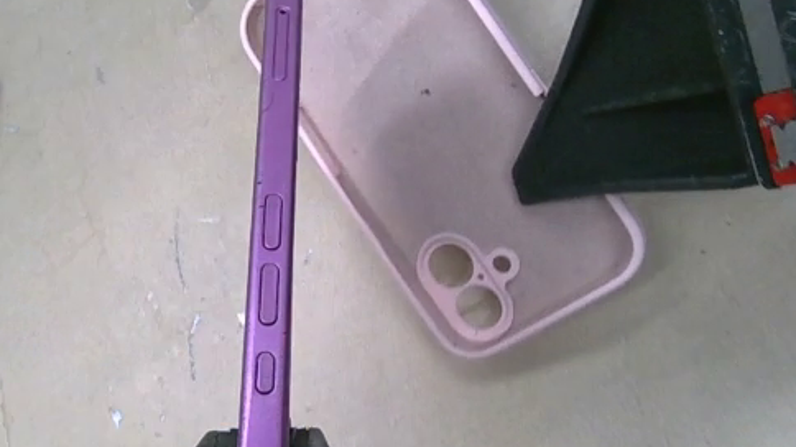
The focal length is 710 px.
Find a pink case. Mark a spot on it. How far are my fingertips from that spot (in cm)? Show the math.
Where the fingertips would meet: at (269, 443), depth ≈ 14.8 cm
Pink case: at (420, 82), depth ≈ 27.0 cm
Ahead = object depth - fingertip depth = 27.0 - 14.8 = 12.2 cm
Right of the fingertips ≈ 5.1 cm
Down from the fingertips ≈ -11.7 cm
Straight-line distance = √(ahead² + right² + down²) = √(12.2² + 5.1² + (-11.7)²) = 17.7 cm
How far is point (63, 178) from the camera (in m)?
0.323
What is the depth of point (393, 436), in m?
0.264
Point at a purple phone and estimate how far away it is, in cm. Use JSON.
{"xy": [263, 416], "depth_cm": 11.6}
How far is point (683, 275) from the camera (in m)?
0.239
